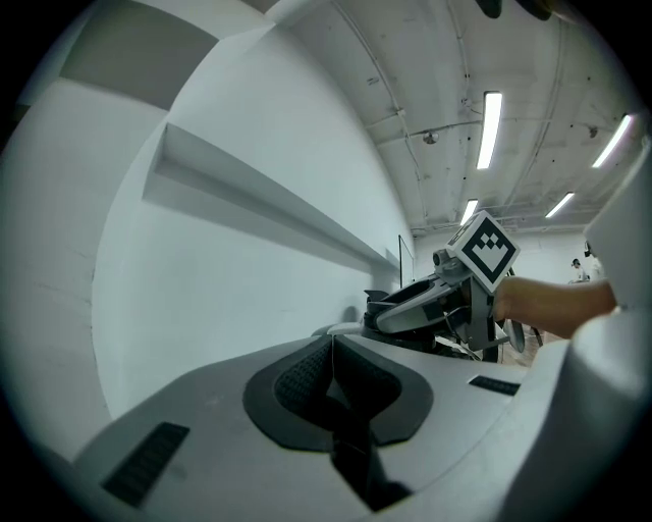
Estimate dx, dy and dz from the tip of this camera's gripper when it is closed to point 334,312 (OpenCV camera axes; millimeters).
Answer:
(28, 278, 832)

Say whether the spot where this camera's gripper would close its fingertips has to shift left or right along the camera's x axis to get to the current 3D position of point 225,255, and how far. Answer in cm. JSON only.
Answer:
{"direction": "left", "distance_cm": 34.7}

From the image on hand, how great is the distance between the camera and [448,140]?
1573mm

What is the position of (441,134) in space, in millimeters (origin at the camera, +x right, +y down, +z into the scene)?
(1601, -1795, 1518)

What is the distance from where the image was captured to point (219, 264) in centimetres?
43.2

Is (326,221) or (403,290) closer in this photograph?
(403,290)

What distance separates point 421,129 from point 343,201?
1731mm

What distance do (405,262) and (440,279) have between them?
158.8 cm

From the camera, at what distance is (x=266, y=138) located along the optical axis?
16.23 inches

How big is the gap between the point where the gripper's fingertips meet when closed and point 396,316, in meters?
0.083

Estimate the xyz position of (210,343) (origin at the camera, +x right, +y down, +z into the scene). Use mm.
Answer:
(-368, 258, 374)

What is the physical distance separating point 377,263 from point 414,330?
157.3cm

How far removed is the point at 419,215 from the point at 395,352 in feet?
13.629

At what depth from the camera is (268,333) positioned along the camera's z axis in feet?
1.819

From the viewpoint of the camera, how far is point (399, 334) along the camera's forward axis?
163 mm

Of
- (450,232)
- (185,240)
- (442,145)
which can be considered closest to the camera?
(185,240)

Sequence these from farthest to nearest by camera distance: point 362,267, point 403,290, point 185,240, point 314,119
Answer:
point 362,267 → point 314,119 → point 185,240 → point 403,290

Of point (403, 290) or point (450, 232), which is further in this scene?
point (450, 232)

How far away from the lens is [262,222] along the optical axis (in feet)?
1.871

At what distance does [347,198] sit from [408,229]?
314.1 cm

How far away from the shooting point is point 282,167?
471mm

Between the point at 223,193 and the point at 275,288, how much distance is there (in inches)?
16.00

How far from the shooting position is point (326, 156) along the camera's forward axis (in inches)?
27.86

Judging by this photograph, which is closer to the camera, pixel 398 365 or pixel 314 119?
pixel 398 365

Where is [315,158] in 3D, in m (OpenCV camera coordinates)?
(-0.062, -0.466, 0.628)

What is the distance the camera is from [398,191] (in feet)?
8.704

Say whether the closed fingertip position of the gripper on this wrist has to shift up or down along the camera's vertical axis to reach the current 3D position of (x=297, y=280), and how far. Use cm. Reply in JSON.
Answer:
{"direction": "down", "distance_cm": 4.4}
